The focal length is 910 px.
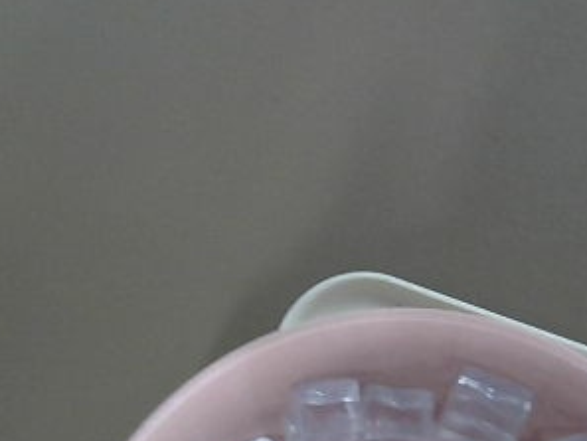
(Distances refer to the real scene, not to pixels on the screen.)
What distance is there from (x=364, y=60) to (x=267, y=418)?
16.4 centimetres

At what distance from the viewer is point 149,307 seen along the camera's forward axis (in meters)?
0.38

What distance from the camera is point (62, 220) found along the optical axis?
40.6 centimetres

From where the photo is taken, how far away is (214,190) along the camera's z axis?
1.272 feet

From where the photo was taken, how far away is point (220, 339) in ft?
1.21

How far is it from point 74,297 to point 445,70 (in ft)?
0.60

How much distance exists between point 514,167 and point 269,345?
0.14 m

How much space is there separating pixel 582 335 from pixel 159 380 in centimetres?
16.9

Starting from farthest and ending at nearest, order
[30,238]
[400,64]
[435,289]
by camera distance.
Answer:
[30,238] > [400,64] > [435,289]

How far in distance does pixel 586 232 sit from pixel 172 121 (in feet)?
0.59

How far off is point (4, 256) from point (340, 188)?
15.3cm

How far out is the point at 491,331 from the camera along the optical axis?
25.4 cm

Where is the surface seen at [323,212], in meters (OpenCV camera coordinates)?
(0.012, -0.003, 0.371)

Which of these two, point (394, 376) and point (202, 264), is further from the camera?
point (202, 264)

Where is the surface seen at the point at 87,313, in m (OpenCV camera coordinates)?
(-0.087, 0.040, 0.391)

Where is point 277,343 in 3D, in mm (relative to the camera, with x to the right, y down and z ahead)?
(-5, 36, 265)

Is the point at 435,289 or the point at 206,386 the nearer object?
the point at 206,386

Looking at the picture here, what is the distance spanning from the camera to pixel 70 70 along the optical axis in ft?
1.39

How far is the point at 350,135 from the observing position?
37.6 cm

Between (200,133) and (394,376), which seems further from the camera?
(200,133)

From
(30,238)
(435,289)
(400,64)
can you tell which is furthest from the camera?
(30,238)

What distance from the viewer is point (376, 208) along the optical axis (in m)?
0.36

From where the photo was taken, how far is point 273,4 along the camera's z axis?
40.2cm
